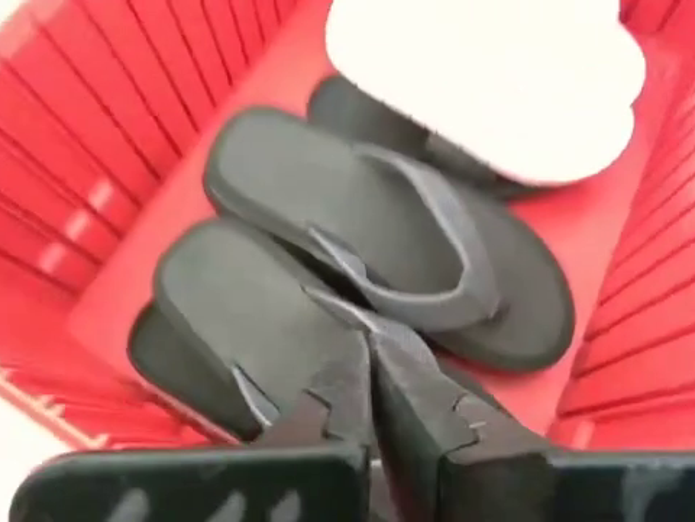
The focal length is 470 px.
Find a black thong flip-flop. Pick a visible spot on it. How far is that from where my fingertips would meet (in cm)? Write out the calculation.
Where the fingertips would meet: pixel (367, 349), depth ≈ 11.0 cm
Black thong flip-flop: pixel (453, 268), depth ≈ 29.9 cm
Forward = object depth − fingertip depth = 29.9 − 11.0 = 18.9 cm
Right of the fingertips ≈ 7.3 cm
Down from the fingertips ≈ -1.8 cm
Total distance = √(forward² + right² + down²) = √(18.9² + 7.3² + (-1.8)²) = 20.3 cm
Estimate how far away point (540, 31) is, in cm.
36.3
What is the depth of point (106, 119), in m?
0.32
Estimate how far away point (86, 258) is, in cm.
35.6
